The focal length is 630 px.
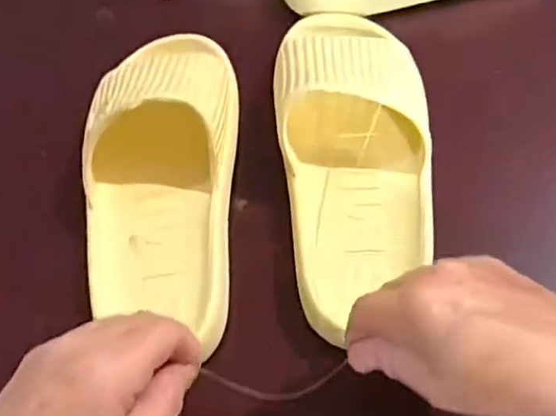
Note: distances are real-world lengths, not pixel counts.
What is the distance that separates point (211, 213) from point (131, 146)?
66 millimetres

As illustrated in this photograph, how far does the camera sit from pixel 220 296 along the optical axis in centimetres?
39.5

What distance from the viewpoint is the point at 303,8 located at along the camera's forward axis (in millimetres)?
521

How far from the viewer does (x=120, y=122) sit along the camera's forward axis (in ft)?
1.32

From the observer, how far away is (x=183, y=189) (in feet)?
1.39

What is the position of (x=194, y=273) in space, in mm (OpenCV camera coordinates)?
(-53, 43, 401)

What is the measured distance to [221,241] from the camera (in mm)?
414

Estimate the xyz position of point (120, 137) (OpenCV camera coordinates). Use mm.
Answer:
(-99, -43, 407)

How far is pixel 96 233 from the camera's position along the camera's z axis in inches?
16.71

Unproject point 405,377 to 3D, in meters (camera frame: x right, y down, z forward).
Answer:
(0.062, 0.083, 0.297)

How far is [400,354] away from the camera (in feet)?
0.98

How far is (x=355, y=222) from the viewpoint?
415mm

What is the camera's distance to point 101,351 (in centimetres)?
27.1
